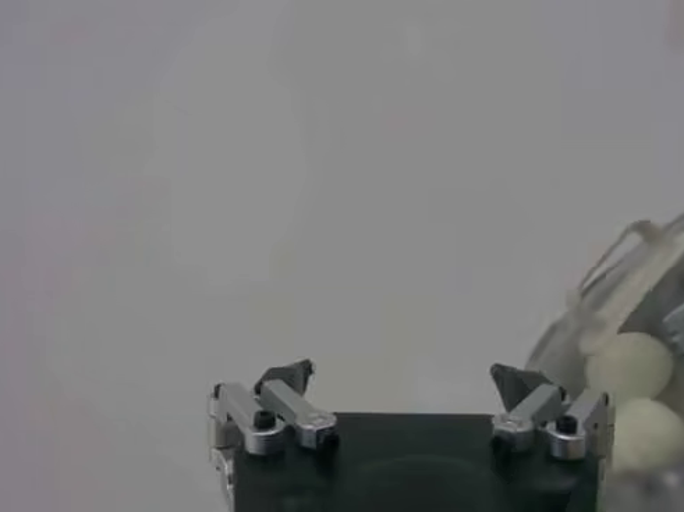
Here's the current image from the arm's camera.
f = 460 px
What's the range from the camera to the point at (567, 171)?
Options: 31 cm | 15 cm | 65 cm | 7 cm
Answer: 65 cm
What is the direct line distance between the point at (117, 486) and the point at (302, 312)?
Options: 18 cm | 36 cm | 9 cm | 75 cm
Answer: 36 cm
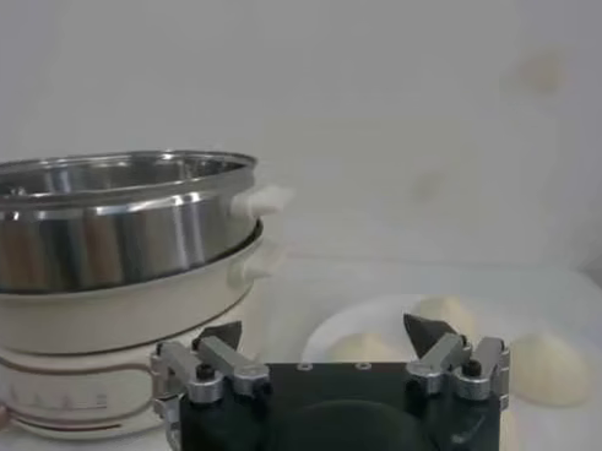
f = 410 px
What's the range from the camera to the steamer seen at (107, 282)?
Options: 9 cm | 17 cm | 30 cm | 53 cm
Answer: 30 cm
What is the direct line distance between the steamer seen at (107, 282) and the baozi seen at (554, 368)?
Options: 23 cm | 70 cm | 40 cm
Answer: 40 cm
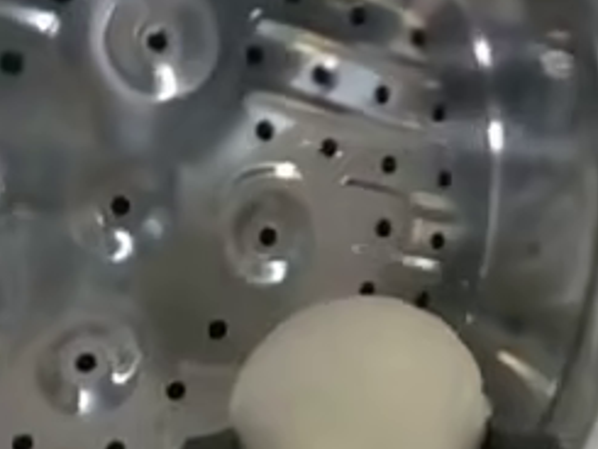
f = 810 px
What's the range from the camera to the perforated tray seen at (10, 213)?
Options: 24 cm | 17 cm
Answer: 24 cm
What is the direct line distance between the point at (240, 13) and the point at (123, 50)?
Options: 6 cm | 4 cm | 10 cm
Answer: 4 cm
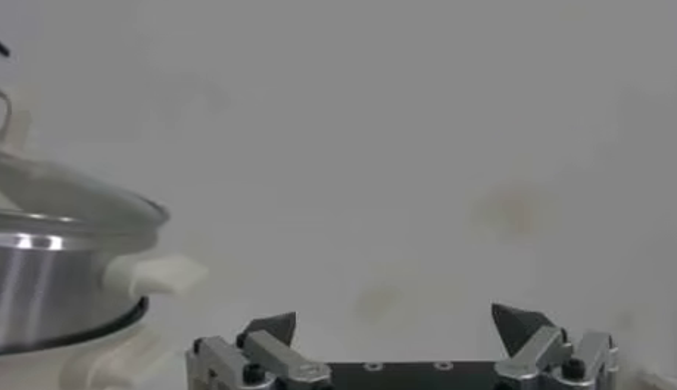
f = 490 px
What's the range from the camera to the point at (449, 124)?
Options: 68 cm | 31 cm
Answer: 68 cm
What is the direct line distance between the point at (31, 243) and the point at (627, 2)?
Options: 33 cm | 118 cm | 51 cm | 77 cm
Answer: 77 cm
